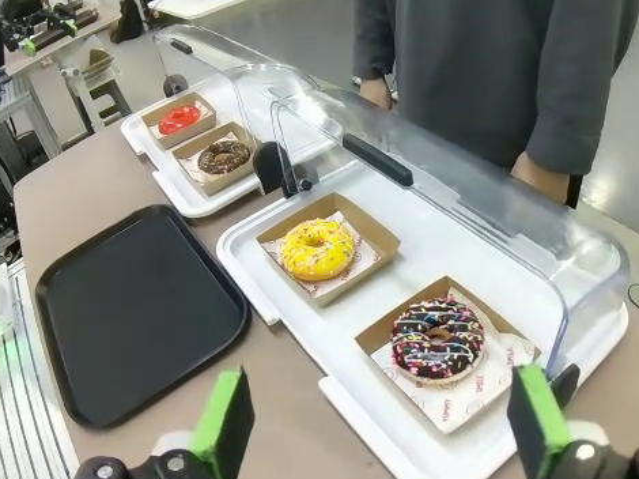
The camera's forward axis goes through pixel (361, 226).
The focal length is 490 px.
Locate the yellow donut in 3D relative to the camera. Output x, y, z in inches, where the axes are x right, y down, z forward.
=> [-2.0, 1.0, 23.7]
